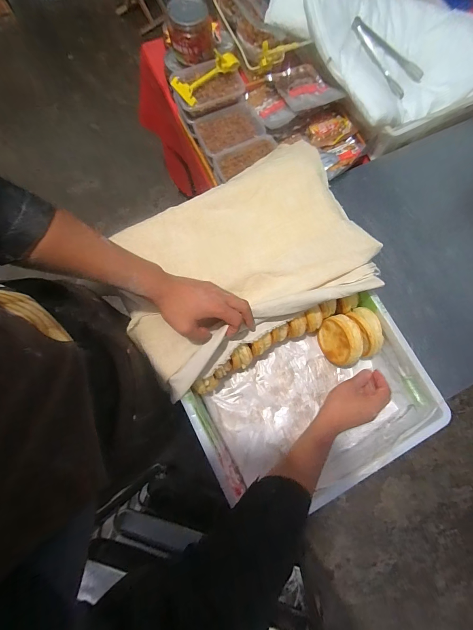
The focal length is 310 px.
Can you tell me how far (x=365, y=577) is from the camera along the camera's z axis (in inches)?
50.05

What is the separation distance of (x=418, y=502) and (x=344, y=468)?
1.159 meters

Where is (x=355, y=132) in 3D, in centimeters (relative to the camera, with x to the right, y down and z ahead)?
(34.3, -52.4, 84.9)

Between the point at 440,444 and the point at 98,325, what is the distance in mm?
1589

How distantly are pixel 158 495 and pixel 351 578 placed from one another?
0.887m

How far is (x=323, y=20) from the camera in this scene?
80.0 centimetres

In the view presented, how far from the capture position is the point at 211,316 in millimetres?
494

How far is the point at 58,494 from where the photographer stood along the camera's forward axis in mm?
230

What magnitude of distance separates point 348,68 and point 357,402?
2.779 ft

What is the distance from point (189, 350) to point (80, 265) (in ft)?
0.722

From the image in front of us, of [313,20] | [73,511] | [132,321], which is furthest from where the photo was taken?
[313,20]

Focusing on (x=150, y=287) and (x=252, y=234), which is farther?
(x=252, y=234)

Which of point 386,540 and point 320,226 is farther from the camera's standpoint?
point 386,540

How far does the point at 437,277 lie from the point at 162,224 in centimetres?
67.5

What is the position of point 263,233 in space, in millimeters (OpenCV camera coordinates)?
(56, -163, 615)

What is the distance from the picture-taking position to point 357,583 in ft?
4.169

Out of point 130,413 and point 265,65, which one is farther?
point 265,65

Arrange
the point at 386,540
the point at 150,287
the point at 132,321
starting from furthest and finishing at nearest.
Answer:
the point at 386,540 > the point at 132,321 > the point at 150,287

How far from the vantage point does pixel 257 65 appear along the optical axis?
0.892m

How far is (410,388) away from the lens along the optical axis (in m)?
0.570

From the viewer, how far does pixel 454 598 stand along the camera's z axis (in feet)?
4.012

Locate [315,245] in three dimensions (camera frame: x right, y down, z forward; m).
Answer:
(0.158, -0.137, 0.593)

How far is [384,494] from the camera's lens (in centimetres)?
133.0
